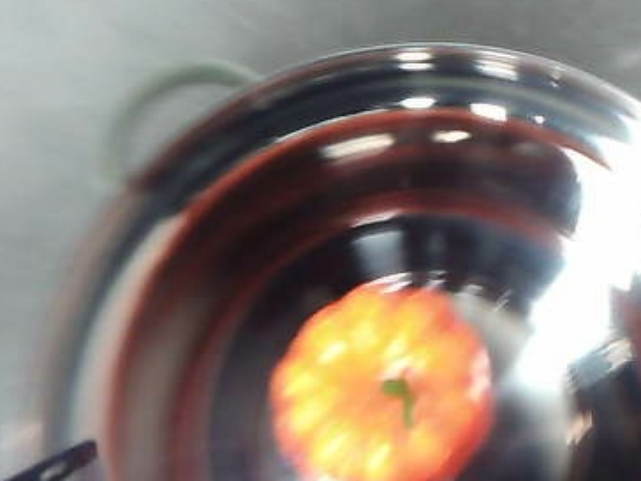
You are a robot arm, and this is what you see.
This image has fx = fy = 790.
Question: How far is the pumpkin located at (383, 392) from where the picture was taken?
Answer: 26.2 centimetres.

Question: How far back from the lens is the spot at (270, 37)?
Answer: 44.9 centimetres.

Question: distance the pumpkin located at (383, 392) and the spot at (270, 37)
Answer: 25.1 centimetres.

Question: Depth of the spot at (622, 457) from the viewer?
Answer: 29.8 centimetres.

